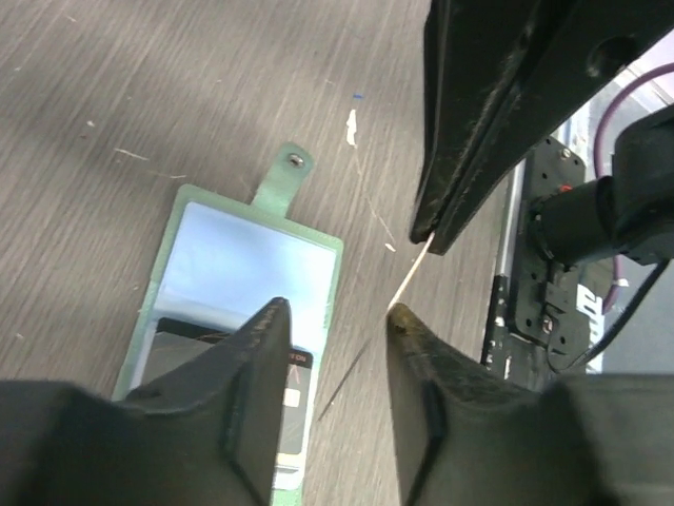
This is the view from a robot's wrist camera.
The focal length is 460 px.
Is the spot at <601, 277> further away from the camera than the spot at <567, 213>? yes
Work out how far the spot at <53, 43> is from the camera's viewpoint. 243 mm
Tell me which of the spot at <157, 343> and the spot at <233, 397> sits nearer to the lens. the spot at <233, 397>
